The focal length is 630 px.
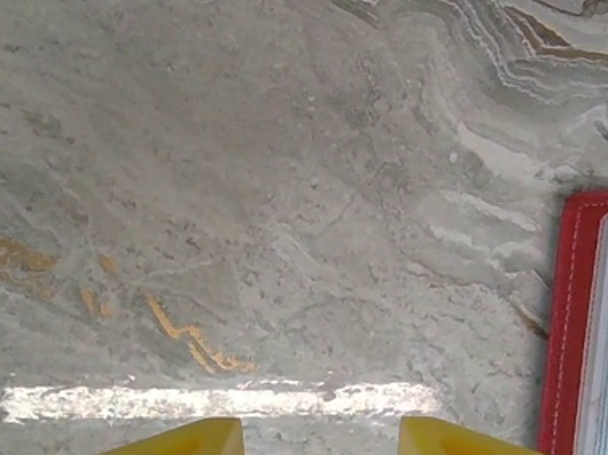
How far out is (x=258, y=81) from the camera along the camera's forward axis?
5.61 inches

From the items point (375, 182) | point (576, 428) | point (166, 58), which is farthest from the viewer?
point (576, 428)

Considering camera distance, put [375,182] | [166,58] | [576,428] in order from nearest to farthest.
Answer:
[166,58]
[375,182]
[576,428]

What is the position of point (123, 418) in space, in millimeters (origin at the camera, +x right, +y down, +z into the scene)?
(-43, 46, 152)

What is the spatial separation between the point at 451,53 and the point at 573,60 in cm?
3.7

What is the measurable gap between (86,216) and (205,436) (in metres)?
0.072

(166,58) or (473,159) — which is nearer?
(166,58)

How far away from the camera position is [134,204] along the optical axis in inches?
5.55

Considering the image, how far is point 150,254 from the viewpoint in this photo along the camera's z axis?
14.5 centimetres

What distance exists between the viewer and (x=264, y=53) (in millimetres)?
141

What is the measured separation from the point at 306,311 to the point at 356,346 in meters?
0.018

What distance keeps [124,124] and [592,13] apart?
12.3 centimetres

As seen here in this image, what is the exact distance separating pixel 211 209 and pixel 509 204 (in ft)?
0.264

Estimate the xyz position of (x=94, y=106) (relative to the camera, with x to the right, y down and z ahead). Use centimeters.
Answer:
(-4.5, -2.6, 13.4)

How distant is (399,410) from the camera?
0.176 m

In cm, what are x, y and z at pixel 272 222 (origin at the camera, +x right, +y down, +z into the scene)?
(-0.8, -0.1, 15.2)

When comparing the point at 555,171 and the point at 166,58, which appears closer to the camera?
the point at 166,58

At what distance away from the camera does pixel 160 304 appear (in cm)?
14.8

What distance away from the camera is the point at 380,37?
0.149 m

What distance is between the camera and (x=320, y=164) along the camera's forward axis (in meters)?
0.152

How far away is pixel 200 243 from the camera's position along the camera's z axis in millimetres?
148

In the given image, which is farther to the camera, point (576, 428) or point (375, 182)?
point (576, 428)
